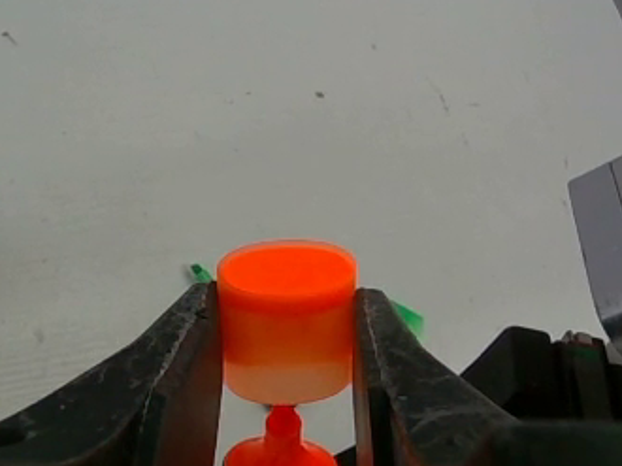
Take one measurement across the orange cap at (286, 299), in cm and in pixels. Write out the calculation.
Actual span: about 3.1 cm
Endpoints: (286, 242), (286, 402)
Span in pixels = 402 - 242 = 160 px
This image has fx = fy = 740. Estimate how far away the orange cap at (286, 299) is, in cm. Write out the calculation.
Distance from the camera = focal length * actual span / span in pixels = 740 * 3.1 / 160 = 14.3 cm
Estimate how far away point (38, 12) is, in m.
0.448
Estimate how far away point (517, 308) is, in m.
0.541
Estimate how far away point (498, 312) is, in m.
0.532
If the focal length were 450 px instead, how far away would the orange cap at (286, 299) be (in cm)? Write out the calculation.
Distance from the camera = focal length * actual span / span in pixels = 450 * 3.1 / 160 = 8.7 cm
